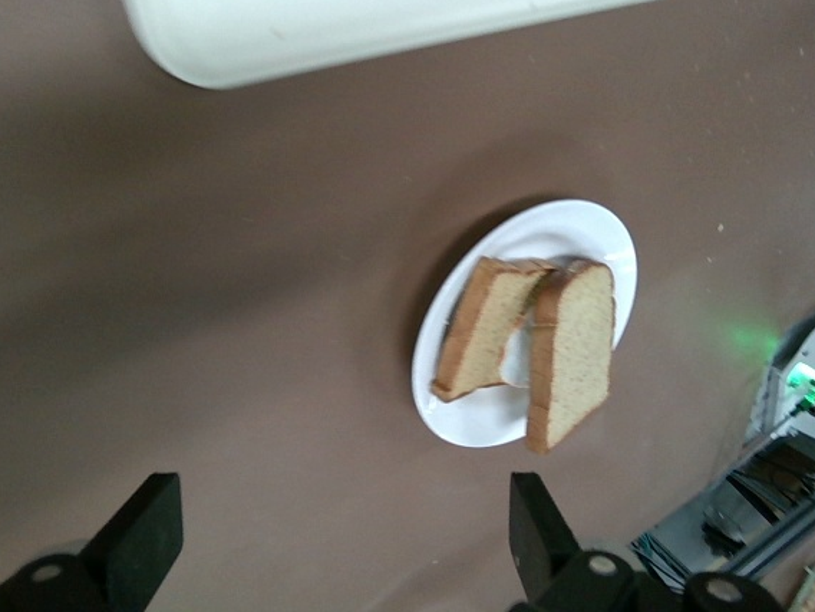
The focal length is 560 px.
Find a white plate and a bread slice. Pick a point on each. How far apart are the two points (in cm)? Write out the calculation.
White plate: pixel (560, 230), depth ≈ 42.1 cm
Bread slice: pixel (573, 309), depth ≈ 41.3 cm
Difference in the image plane ≈ 6.0 cm
Depth difference = 42.1 - 41.3 = 0.8 cm
Total distance = √(difference in the image plane² + depth difference²) = √(6.0² + 0.8²) = 6.1 cm
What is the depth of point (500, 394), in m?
0.478
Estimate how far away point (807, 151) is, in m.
0.577
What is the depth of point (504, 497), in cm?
57.4
